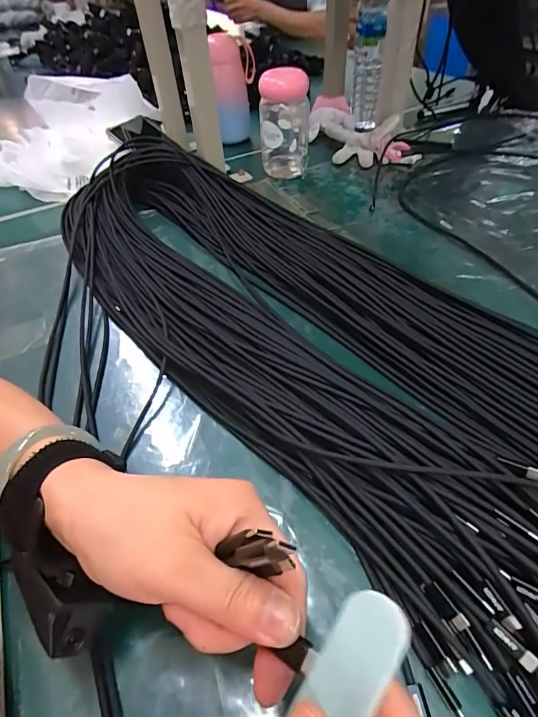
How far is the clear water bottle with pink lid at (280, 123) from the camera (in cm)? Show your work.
Opposite edges: (283, 67), (285, 179)
Actual size ≈ 16.6 cm
Size in pixels = sqrt((285 - 283)^2 + (179 - 67)^2) = 112 px
Focal length ≈ 400 px
Distance from the camera = focal length * actual size / size in pixels = 400 * 16.6 / 112 = 59.3 cm
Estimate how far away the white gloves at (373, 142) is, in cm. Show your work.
Opposite edges: (309, 142), (419, 155)
Actual size ≈ 19.4 cm
Size in pixels = sqrt((419 - 309)^2 + (155 - 142)^2) = 111 px
Distance from the camera = focal length * actual size / size in pixels = 400 * 19.4 / 111 = 69.9 cm
